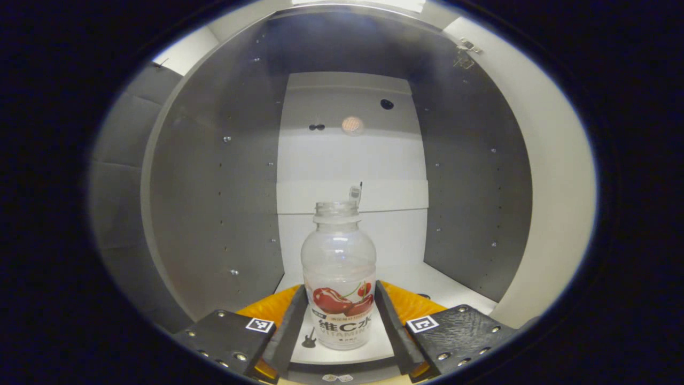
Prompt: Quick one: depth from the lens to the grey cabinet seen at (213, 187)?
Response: approximately 0.135 meters

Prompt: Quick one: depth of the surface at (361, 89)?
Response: approximately 0.390 meters

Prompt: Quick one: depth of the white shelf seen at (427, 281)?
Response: approximately 0.283 meters

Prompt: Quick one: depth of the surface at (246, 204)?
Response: approximately 0.212 meters

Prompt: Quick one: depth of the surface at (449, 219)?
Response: approximately 0.297 meters

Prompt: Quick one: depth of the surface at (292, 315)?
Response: approximately 0.084 meters

